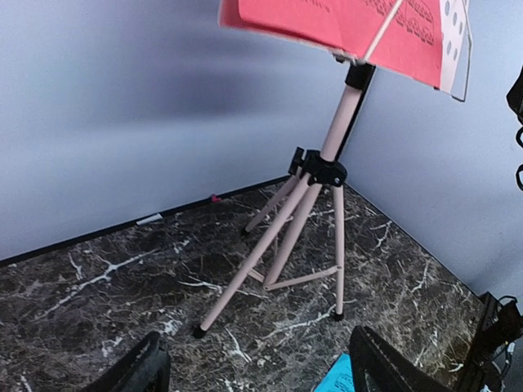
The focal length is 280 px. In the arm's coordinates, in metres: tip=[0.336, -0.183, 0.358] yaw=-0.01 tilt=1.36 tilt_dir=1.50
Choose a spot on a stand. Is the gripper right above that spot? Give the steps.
Stand: at (316, 171)
Going straight down, the gripper lands: below the image
Error right in the image ≈ 0.085 m
Error up in the image ≈ 0.234 m
Image right, in the arm's axes = (cos(yaw), sin(yaw)) = (cos(-0.01), sin(-0.01)) = (1.000, -0.010)
Image up, in the arm's axes = (-sin(yaw), cos(yaw)) = (0.010, 1.000)
Move = error right * image right + error up * image up = 0.085 * (1.000, -0.010) + 0.234 * (0.010, 1.000) = (0.087, 0.233) m
Goal = tip + move = (0.336, -0.183) + (0.087, 0.233) = (0.423, 0.050) m
Length of the move = sqrt(0.087^2 + 0.233^2) = 0.249 m
Lined up (within 0.02 m)? 0.249 >= 0.02, so no
